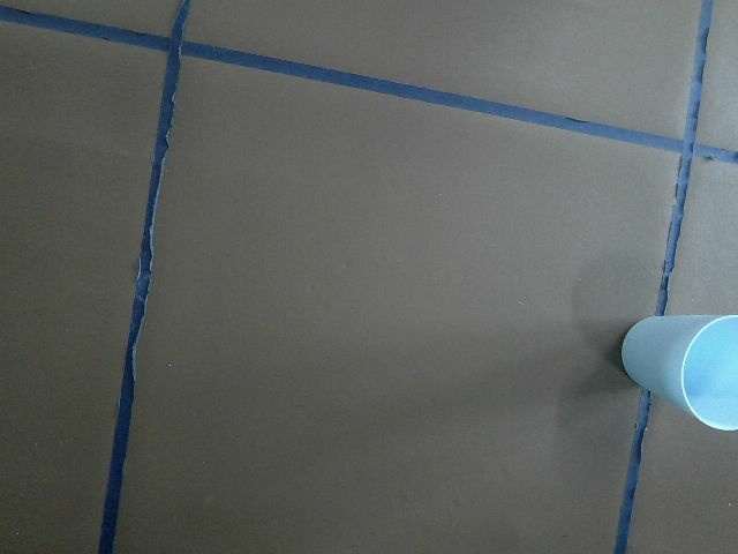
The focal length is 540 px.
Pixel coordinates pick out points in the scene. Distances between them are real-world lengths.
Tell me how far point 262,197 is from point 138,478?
8.75 inches

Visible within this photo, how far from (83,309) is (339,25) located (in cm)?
27.6

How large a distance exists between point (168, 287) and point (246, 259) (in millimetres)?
58

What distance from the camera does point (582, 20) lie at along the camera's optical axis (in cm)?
41.8

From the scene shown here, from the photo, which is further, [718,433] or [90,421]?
[718,433]

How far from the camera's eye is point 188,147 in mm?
385

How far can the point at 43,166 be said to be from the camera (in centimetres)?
37.3

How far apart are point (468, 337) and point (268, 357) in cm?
15.4

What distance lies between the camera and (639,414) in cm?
43.7

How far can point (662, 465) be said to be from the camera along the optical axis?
441 millimetres

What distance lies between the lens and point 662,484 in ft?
1.45

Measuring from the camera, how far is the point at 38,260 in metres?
0.37

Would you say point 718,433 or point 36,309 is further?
point 718,433

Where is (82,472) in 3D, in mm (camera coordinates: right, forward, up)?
(-206, 383, -138)

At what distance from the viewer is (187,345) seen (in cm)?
38.9

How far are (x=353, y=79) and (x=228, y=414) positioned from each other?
0.26m

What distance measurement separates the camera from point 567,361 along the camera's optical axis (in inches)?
16.82

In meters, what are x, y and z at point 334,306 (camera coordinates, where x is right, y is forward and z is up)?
(-0.026, 0.402, -0.020)

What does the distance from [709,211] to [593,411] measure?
0.622ft

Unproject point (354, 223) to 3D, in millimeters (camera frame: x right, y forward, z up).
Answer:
(-11, 402, 43)
